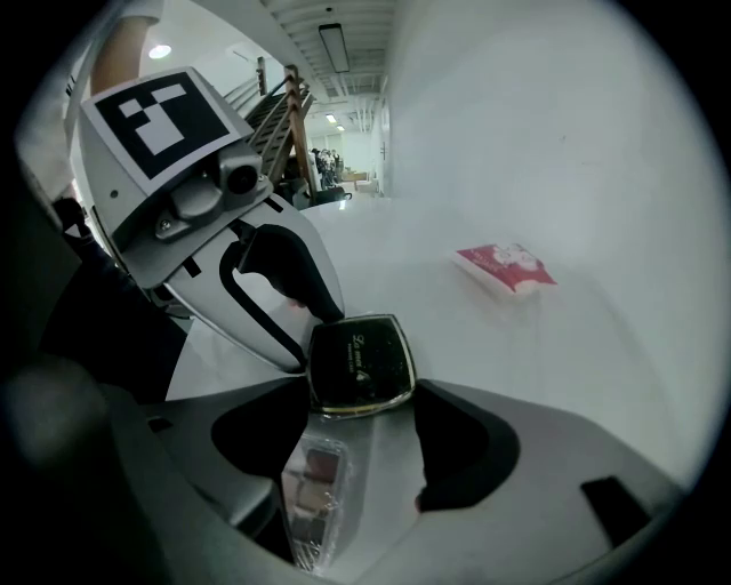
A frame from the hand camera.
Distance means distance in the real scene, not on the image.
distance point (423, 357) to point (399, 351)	3.2 cm
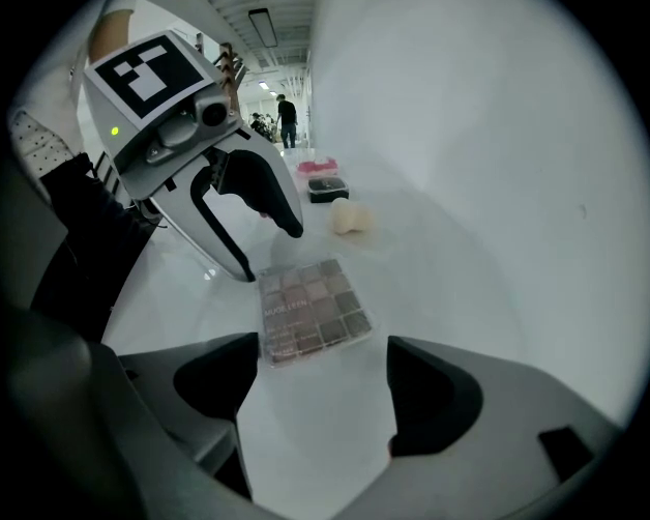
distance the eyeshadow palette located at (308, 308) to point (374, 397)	8.2 cm
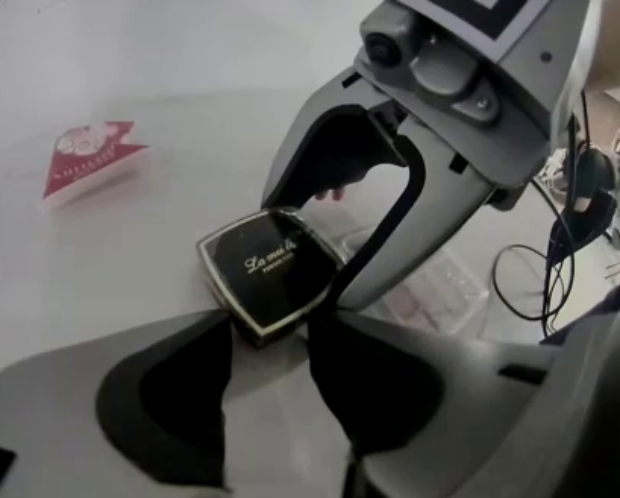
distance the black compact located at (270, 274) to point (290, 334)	3.5 cm
